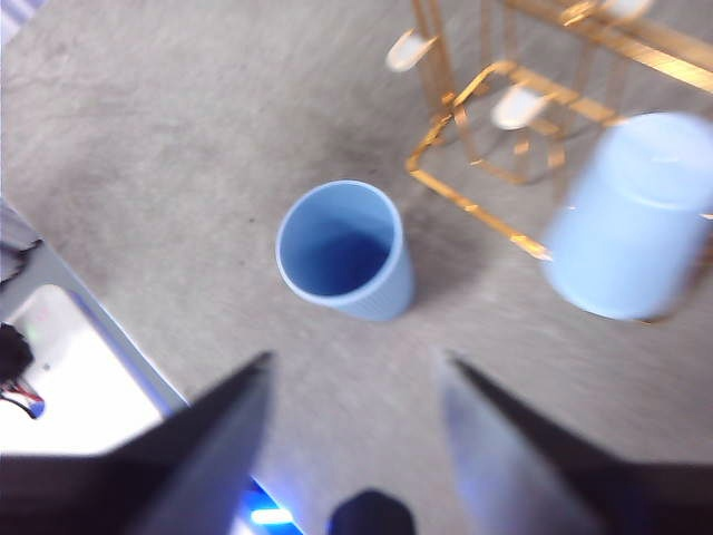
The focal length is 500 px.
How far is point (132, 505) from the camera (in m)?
0.061
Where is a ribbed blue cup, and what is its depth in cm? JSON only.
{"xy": [625, 240], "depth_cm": 25.1}
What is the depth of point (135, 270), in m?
0.481
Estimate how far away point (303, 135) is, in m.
0.484
